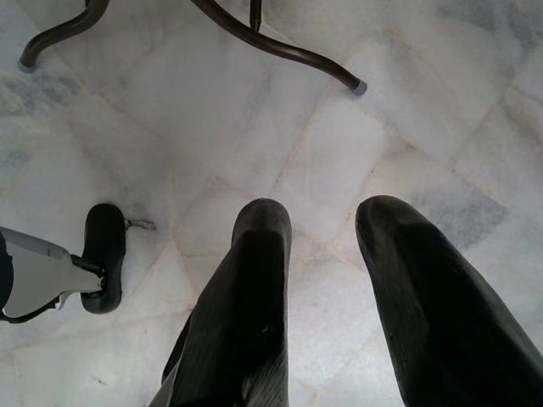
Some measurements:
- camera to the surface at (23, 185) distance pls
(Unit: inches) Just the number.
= 24.8
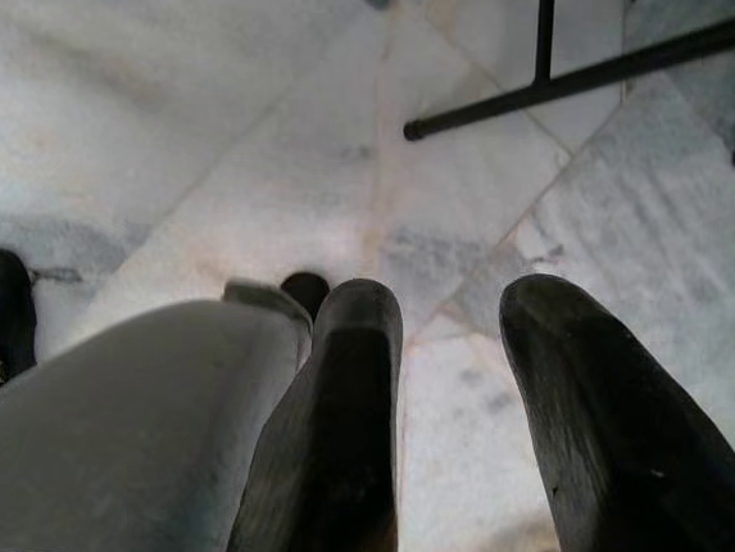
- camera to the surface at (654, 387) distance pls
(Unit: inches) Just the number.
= 2.5
